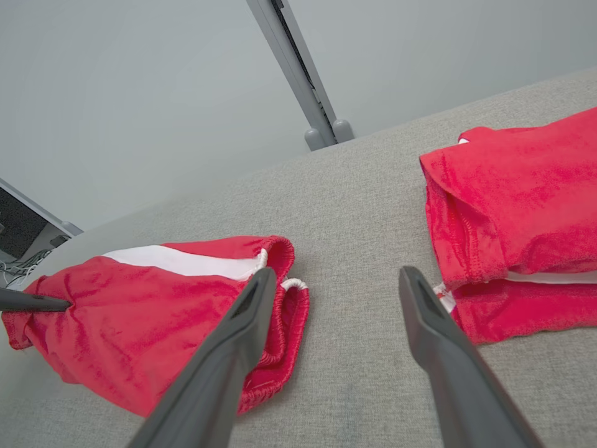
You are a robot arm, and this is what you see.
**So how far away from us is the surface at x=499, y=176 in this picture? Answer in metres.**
0.183 m

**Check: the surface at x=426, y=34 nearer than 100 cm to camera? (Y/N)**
Y

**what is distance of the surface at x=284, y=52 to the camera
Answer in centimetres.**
63.8 cm

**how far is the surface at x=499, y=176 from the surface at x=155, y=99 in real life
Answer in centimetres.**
77.5 cm

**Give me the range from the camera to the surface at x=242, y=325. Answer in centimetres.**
7.9 cm

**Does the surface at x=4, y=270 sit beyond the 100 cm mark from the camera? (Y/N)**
Y

